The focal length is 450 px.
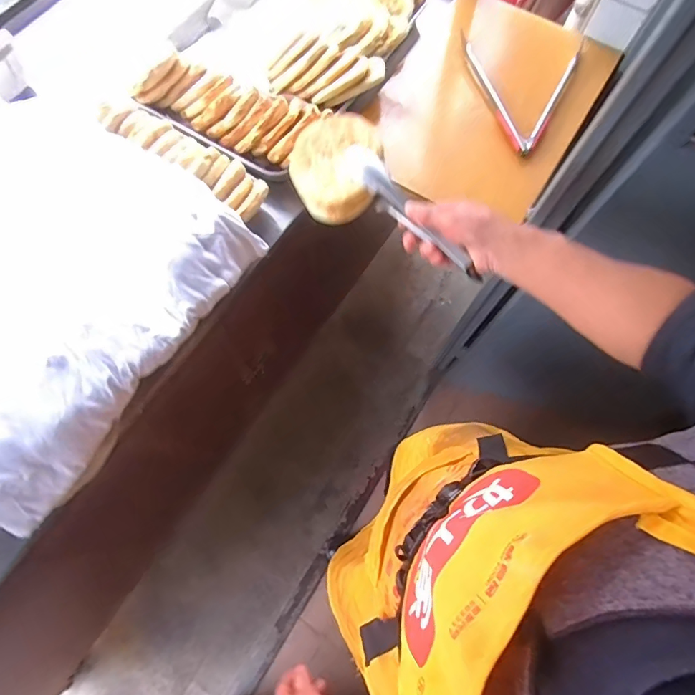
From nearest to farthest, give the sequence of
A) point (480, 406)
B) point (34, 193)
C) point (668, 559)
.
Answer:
1. point (668, 559)
2. point (34, 193)
3. point (480, 406)

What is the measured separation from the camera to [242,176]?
2.490 feet

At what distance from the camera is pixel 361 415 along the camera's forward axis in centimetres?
156.5

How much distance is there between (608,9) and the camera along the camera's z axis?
3.129 feet

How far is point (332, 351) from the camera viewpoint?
1.62 m

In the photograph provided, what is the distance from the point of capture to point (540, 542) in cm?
26.0

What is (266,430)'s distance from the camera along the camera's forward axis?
143.5 cm

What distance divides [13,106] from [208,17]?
1.495ft

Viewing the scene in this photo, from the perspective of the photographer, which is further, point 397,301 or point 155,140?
point 397,301

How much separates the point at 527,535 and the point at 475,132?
0.78 meters

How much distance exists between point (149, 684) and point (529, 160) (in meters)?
1.67

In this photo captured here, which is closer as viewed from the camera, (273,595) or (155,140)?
(155,140)

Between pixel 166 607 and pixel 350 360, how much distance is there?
3.122 ft

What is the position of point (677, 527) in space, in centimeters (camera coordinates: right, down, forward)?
(17.0, 9.3, 22.9)

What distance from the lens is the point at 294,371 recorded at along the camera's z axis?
153.7 centimetres

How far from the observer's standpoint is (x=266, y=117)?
78.9cm

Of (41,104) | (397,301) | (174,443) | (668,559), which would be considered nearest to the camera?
(668,559)

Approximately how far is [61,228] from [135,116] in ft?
0.79

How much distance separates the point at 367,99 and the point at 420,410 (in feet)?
3.30

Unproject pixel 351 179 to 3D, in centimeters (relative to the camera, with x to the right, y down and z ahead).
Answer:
(0.5, -22.3, 59.2)

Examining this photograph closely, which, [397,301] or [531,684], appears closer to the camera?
[531,684]

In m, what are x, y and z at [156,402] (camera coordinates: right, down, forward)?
(-0.533, 0.153, 1.247)

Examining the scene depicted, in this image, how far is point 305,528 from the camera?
1.41 meters
